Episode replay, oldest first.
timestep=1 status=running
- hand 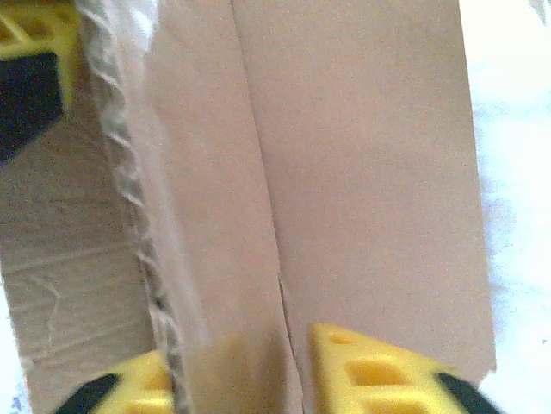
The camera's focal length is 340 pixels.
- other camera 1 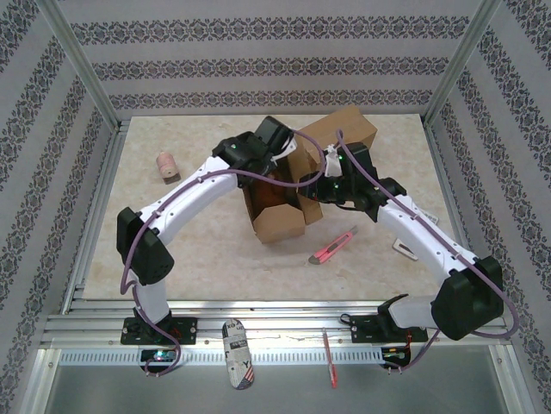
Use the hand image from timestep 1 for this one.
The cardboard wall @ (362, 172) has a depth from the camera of 13 cm.
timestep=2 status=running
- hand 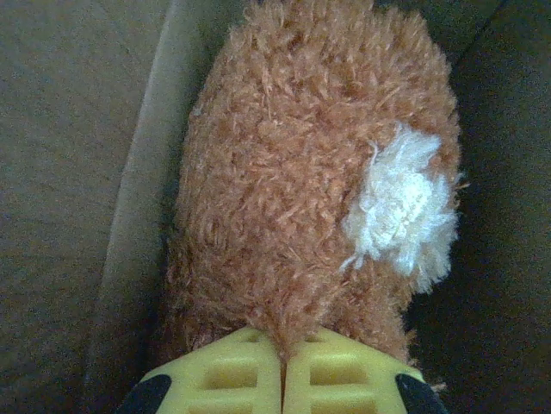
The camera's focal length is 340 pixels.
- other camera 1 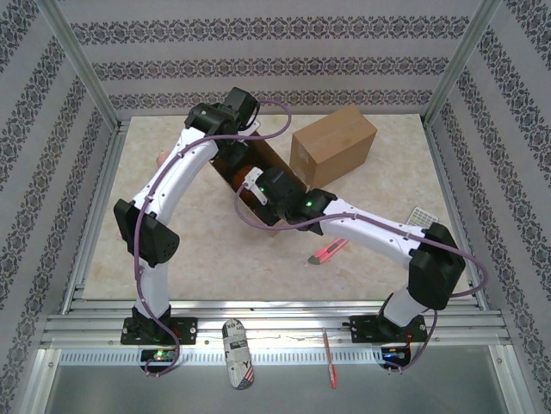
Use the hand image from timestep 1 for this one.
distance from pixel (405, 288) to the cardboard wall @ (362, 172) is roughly 5 cm
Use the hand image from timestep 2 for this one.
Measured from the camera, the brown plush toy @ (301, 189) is 8 cm away.
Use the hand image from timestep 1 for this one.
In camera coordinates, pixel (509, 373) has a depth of 22 cm.
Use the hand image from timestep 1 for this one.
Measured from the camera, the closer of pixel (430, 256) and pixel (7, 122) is pixel (7, 122).
